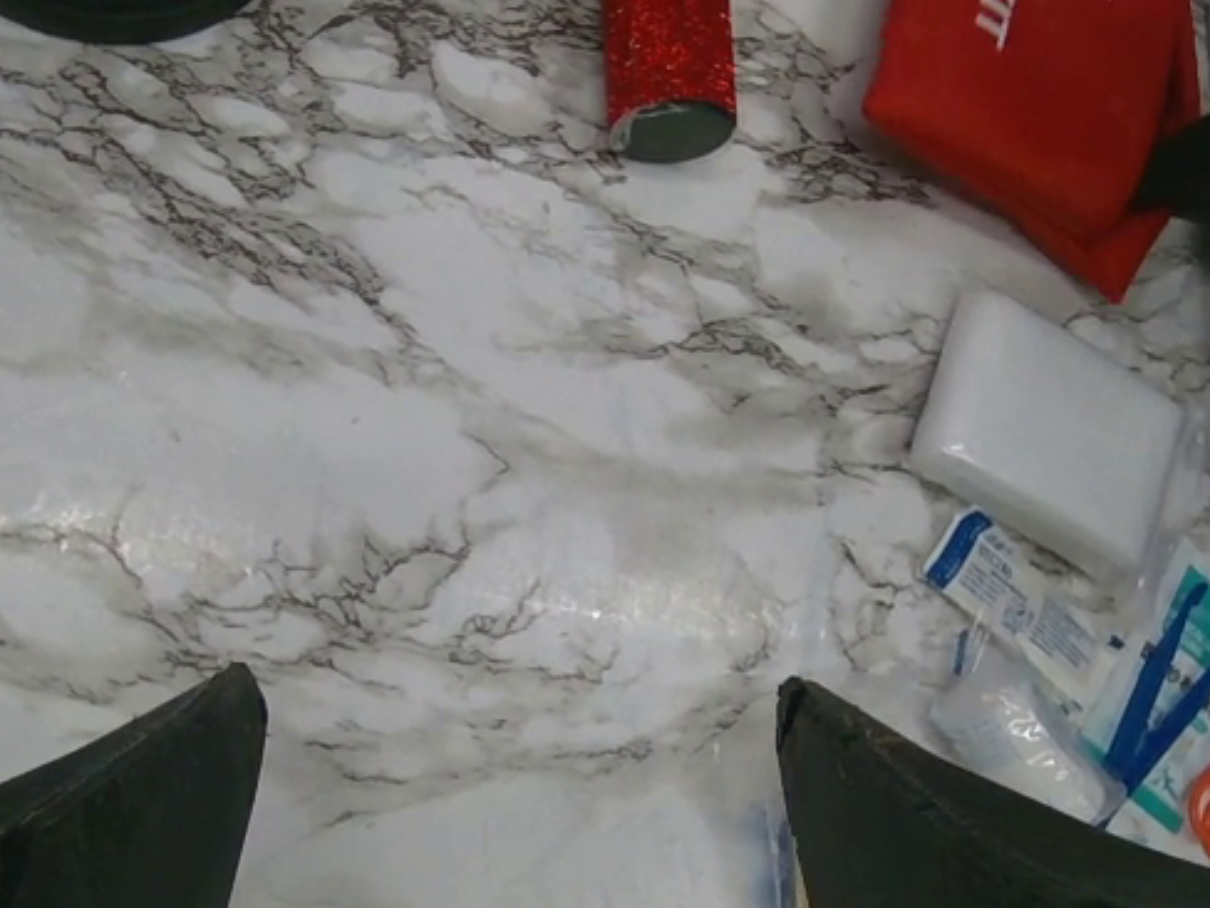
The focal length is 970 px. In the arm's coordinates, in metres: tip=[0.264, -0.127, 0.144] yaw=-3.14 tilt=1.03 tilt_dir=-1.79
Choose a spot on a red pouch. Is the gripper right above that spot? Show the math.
Red pouch: pixel (1030, 88)
Where the gripper would land: (371, 705)
Offset right in the image ≈ 0.215 m
Offset up in the image ≈ 0.209 m
Image right, in the arm's axes = (cos(yaw), sin(yaw)) = (cos(-3.14), sin(-3.14)) = (-1.000, -0.002)
Image up, in the arm's axes = (-sin(yaw), cos(yaw)) = (0.002, -1.000)
Move = offset right · image right + offset up · image up = 0.215 · (-1.000, -0.002) + 0.209 · (0.002, -1.000) = (-0.215, -0.209) m
New position = tip + move = (0.264, -0.127) + (-0.215, -0.209) = (0.049, -0.336) m
Distance to move = √((-0.215)² + (-0.209)²) = 0.300 m
Lined up (within 0.02 m)? 0.300 ≥ 0.02, so no
